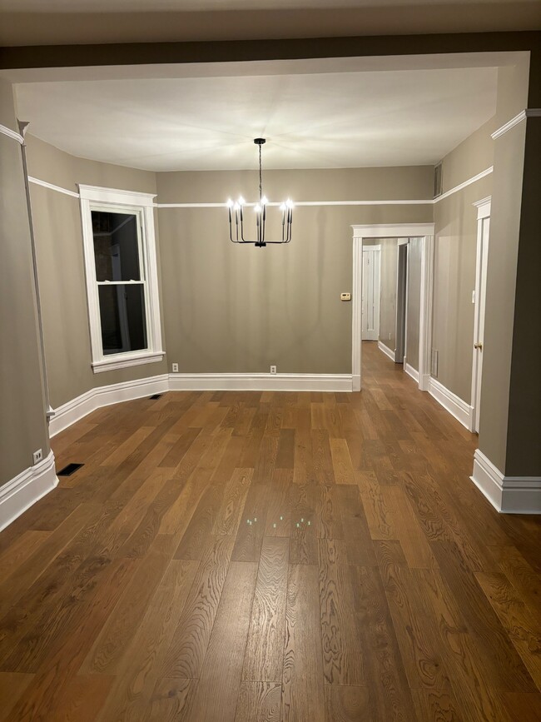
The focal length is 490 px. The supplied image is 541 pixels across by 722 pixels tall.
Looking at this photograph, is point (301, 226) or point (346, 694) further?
point (301, 226)

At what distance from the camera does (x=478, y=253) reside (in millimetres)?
4523

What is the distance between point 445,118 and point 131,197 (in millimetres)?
3674

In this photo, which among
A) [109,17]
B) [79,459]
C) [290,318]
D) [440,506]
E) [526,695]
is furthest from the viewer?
[290,318]

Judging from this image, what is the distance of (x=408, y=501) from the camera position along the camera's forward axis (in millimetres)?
3328

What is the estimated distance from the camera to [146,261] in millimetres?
6277

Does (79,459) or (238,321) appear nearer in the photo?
(79,459)

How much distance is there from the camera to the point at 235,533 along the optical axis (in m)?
2.96

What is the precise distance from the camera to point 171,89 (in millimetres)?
3389

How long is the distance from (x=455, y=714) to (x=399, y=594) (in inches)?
26.1

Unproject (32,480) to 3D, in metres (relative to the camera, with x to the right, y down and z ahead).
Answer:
(-1.63, 0.82, 3.36)

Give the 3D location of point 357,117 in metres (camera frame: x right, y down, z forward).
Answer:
(0.72, -2.01, 4.03)

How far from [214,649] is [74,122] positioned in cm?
409

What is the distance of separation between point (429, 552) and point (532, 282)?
169cm

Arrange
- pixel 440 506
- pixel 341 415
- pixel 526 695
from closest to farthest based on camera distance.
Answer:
pixel 526 695
pixel 440 506
pixel 341 415

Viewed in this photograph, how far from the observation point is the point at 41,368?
350 cm

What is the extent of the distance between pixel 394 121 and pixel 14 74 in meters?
2.90

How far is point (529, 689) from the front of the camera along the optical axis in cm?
181

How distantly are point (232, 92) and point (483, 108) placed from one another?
201 cm

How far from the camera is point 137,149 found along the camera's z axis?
5047 mm

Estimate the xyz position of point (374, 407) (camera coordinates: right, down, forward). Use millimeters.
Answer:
(1211, 545, 5711)

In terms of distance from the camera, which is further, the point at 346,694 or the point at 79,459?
the point at 79,459

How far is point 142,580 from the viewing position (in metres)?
2.51
